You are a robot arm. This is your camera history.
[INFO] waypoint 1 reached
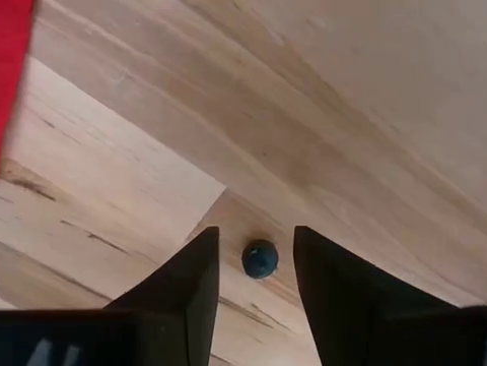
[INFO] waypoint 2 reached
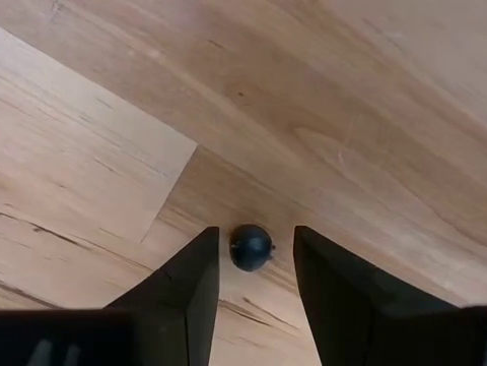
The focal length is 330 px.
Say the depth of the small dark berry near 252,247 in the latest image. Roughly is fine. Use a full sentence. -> The small dark berry near 252,247 in the latest image is at a depth of 0.11 meters.
